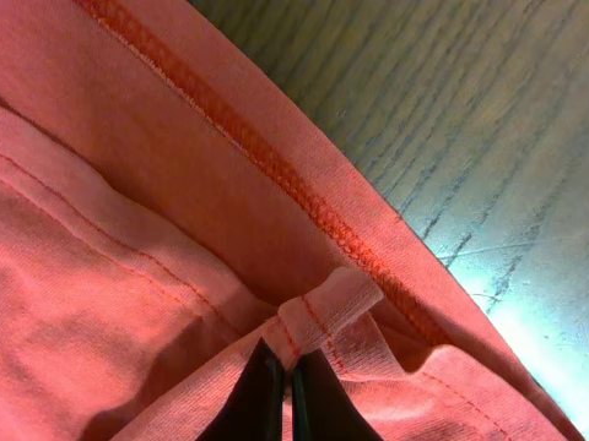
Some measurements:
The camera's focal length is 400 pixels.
The range from the camera to the stitched hem seen at (323, 305) is ninety-seven millimetres.
Measured from the camera, the shirt seen at (367, 230) is one hundred five millimetres away.
The camera is separated from pixel (201, 301) by one hundred ten millimetres.
